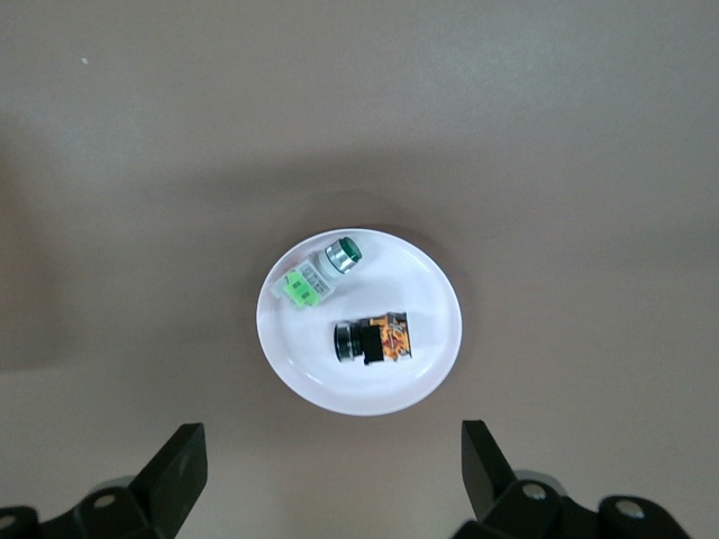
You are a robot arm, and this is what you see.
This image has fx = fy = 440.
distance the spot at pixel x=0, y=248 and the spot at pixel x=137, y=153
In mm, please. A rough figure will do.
181 millimetres
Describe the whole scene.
A white plate sits on a plain grey-beige surface with two small bottle-like containers on it, one clear with a green label and one dark with an orange patterned label. Two black gripper fingers reach in from the bottom corners, and soft shadows fall across the surface.
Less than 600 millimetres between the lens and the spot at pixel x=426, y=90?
yes
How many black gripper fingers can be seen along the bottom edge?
Two
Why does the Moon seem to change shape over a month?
As it orbits Earth, we see different amounts of its sunlit side.
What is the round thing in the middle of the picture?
It is a white plate.
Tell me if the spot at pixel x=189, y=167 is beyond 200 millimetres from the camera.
yes
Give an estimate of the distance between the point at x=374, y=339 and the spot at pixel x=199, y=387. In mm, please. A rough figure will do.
203 millimetres
